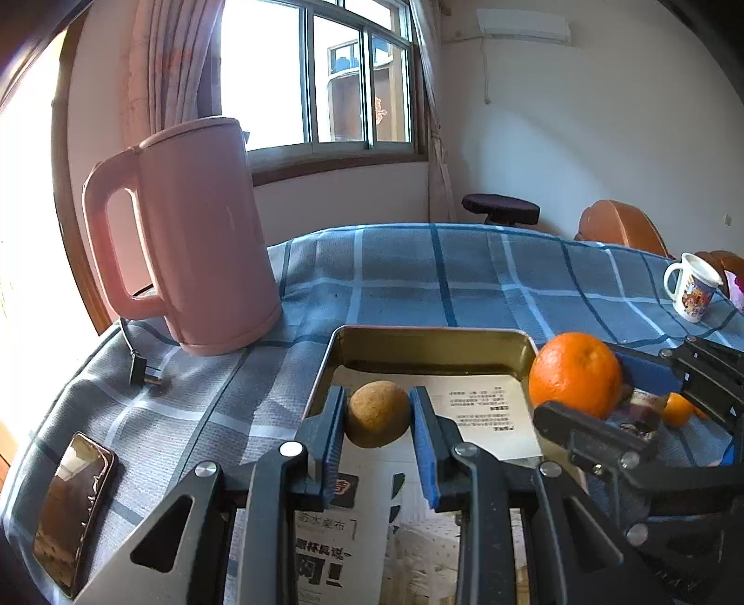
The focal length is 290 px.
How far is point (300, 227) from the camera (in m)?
1.257
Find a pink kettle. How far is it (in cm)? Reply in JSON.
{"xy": [187, 177], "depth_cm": 18.2}
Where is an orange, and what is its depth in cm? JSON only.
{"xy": [574, 370], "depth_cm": 9.3}
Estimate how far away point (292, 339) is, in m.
0.280
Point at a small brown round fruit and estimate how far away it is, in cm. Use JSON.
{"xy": [378, 412], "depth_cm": 10.1}
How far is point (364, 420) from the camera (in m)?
0.101
